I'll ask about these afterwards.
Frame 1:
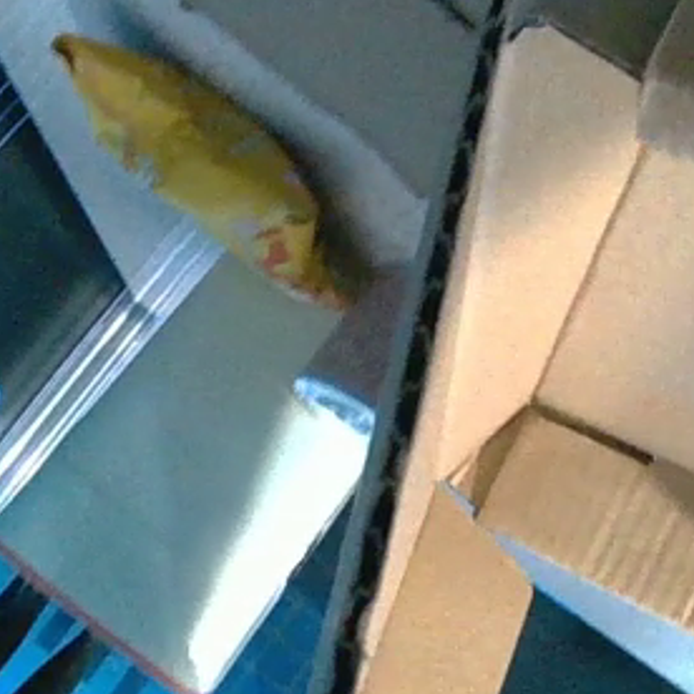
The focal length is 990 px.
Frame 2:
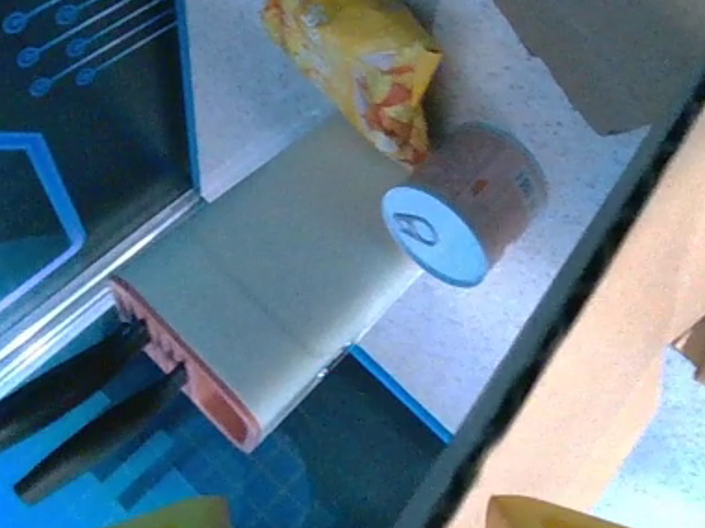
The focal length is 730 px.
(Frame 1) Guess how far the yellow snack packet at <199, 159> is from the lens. Close to 14.4 inches.
